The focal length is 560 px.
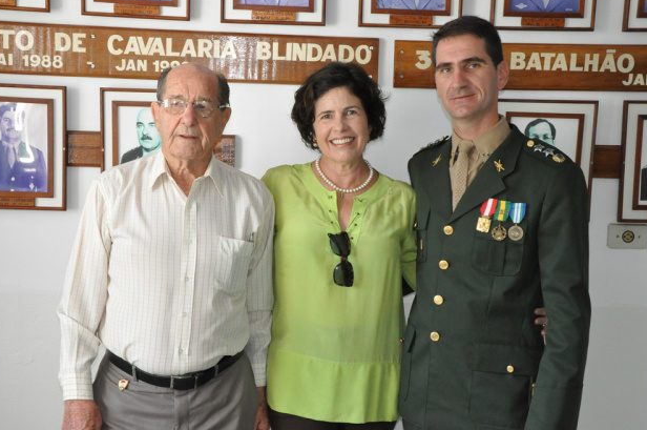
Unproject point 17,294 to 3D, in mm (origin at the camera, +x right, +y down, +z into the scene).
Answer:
(-1195, 311, 2180)

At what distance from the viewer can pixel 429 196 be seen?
1.61 metres

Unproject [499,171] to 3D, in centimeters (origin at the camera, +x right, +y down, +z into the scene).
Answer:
(47, -11, 149)

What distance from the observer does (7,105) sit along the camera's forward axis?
2119 millimetres

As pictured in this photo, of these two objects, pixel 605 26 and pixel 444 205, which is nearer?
pixel 444 205

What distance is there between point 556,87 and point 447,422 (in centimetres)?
140

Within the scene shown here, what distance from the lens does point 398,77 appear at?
86.0 inches

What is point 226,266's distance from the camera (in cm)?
152

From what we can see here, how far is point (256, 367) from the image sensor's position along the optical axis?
1692 mm

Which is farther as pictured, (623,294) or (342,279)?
(623,294)

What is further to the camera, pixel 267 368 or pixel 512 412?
pixel 267 368

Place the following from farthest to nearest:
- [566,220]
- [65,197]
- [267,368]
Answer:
1. [65,197]
2. [267,368]
3. [566,220]

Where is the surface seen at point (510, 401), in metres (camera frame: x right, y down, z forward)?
(0.48, 0.48, 1.44)

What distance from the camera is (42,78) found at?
6.99 feet

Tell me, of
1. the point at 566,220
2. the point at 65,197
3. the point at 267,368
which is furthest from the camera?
the point at 65,197

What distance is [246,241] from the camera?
158 centimetres

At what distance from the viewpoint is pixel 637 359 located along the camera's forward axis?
7.58ft

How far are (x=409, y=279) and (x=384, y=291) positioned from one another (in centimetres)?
16

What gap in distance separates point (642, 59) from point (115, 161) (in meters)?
2.09

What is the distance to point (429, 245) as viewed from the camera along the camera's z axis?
61.9 inches

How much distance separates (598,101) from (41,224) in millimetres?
2224

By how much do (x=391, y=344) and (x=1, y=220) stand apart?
1.58 m

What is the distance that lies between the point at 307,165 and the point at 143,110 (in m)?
0.77
